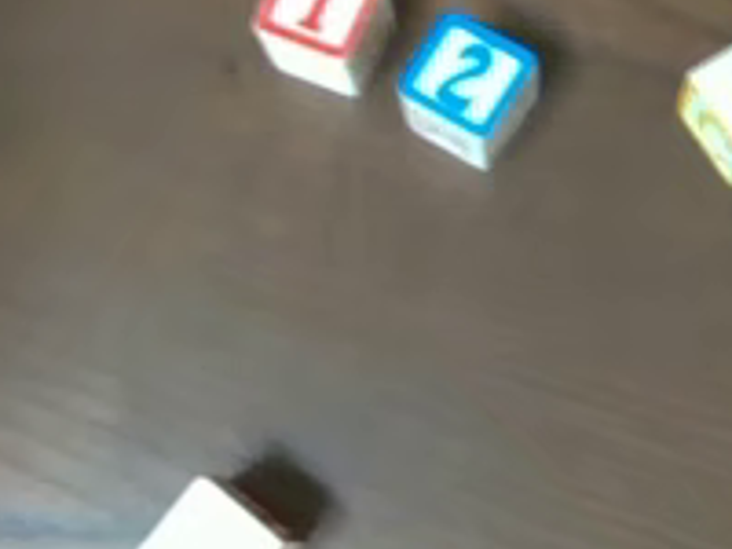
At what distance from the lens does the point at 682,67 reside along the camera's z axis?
362mm

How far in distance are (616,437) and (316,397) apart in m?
0.089

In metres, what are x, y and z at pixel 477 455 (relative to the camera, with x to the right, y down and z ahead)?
(0.033, 0.053, 0.344)

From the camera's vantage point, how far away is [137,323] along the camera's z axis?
367mm

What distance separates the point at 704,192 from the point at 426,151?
85 millimetres

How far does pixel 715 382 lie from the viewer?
13.34 inches

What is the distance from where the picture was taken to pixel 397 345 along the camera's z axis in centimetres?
35.5

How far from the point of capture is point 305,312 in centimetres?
36.1

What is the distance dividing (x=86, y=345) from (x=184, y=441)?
0.044 meters

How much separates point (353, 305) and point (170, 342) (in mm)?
57

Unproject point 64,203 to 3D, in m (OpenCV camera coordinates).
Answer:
(-0.094, -0.022, 0.380)

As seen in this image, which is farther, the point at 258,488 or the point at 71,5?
the point at 71,5

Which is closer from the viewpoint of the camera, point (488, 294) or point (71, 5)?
point (488, 294)

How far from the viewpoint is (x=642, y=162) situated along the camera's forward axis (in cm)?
35.7

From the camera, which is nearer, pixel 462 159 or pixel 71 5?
pixel 462 159

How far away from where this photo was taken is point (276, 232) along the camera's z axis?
36.8 cm

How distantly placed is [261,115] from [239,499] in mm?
122

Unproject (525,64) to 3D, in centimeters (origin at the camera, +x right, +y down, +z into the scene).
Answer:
(4.5, -5.9, 33.7)

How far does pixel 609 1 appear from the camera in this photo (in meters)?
0.370

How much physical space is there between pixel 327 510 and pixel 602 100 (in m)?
0.149

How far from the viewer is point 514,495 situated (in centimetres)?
33.9
